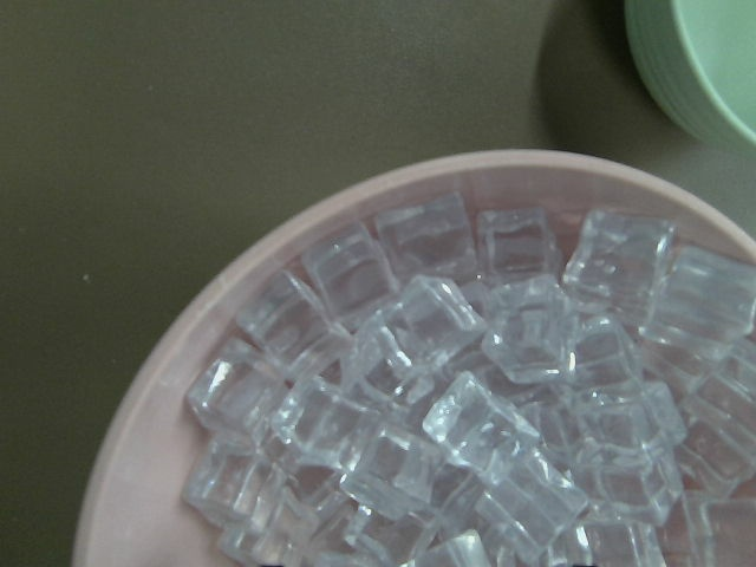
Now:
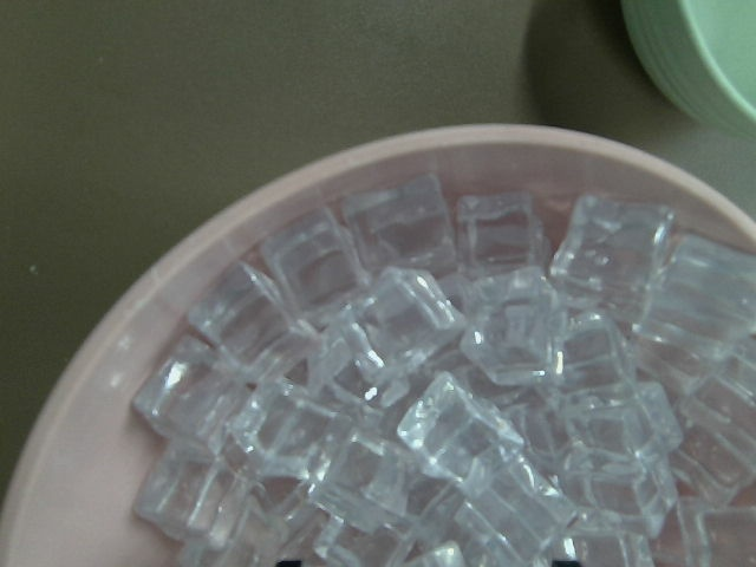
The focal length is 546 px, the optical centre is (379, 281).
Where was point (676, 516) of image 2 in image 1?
[681, 508]
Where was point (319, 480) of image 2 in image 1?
[350, 470]
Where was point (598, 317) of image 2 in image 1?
[607, 321]
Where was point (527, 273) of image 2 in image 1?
[541, 281]
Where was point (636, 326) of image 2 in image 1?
[642, 329]
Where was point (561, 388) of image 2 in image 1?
[573, 386]
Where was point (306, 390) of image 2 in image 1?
[339, 388]
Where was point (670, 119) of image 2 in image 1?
[673, 137]
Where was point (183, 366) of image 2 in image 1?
[229, 365]
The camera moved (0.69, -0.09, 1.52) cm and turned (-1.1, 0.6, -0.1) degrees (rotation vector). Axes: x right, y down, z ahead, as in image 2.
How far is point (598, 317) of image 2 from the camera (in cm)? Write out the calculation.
In image 1: (607, 321)
Lens distortion: small
With the camera's turn undone = (607, 321) rotated by (1.1, -0.6, 0.1) degrees = (600, 311)
Disparity in y = 311 - 317 = -6 px, too small to triangulate
Depth by eye ≈ 14.7 cm
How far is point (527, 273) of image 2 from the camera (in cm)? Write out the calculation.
In image 1: (541, 281)
Lens distortion: small
With the camera's turn undone = (541, 281) rotated by (1.1, -0.6, 0.1) degrees = (535, 271)
Disparity in x = 535 - 527 = 8 px, too small to triangulate
Depth by eye ≈ 14.3 cm
